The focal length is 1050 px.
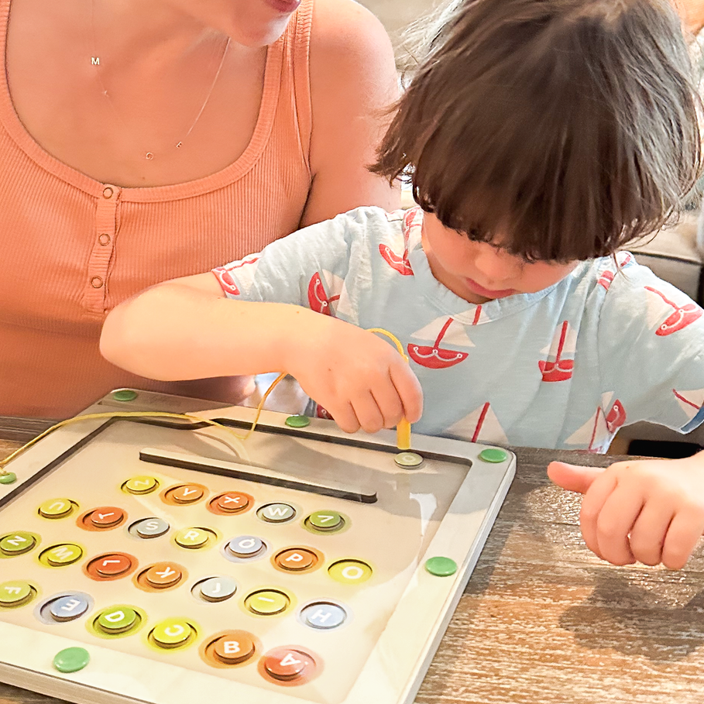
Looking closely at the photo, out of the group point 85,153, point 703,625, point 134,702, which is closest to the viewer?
point 134,702

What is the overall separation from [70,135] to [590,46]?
530 mm

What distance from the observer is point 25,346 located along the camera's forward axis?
1.07m

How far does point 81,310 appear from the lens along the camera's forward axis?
1.02 m

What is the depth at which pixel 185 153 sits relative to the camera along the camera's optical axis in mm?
1051

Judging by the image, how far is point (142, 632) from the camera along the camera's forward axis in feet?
1.76

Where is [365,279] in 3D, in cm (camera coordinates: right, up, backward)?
(1, 7, -96)

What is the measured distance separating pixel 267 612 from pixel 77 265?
555 millimetres

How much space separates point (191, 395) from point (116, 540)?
43 centimetres

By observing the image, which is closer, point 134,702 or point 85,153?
point 134,702

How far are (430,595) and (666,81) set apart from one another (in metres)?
0.42

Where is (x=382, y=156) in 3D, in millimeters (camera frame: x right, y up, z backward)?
(24, 157, -841)

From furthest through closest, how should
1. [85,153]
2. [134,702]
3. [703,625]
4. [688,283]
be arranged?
[688,283]
[85,153]
[703,625]
[134,702]

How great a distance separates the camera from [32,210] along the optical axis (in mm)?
997

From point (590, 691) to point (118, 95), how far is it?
759mm

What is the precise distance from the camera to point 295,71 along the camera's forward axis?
1.07 metres

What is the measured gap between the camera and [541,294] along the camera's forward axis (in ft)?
3.03

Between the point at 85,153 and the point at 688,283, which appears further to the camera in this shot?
the point at 688,283

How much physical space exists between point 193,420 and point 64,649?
0.28 m

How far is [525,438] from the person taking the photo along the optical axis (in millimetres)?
953

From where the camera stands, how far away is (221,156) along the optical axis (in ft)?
3.47

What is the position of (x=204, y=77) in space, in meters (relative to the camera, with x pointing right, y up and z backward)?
(-0.15, 0.29, -1.07)

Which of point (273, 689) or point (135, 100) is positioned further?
point (135, 100)
